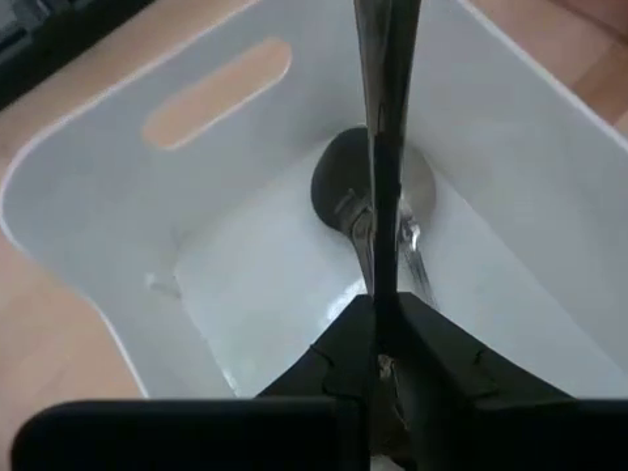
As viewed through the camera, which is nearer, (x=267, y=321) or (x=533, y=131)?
(x=533, y=131)

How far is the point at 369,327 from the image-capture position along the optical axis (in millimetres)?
83

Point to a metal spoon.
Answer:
(373,196)

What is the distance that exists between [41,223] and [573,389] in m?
0.185

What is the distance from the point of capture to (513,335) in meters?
0.159

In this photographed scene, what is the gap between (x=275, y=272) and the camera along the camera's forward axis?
183 mm

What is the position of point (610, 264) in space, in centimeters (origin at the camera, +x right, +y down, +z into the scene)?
(9.5, 0.9, 12.7)

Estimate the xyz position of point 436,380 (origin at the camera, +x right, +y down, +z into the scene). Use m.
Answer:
(0.020, 0.024, 0.068)

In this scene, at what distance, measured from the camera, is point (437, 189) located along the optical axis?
0.185m

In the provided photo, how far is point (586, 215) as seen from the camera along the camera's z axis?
4.89 inches

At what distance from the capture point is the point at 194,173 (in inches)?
6.29

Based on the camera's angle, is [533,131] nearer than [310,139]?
Yes

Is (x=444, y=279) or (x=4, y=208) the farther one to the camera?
(x=444, y=279)

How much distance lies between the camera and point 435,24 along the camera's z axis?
0.440 feet

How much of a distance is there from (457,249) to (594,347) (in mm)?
64

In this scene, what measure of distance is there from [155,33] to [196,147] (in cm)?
13.7

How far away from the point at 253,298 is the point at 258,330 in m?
0.013

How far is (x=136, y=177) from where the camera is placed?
0.141 metres
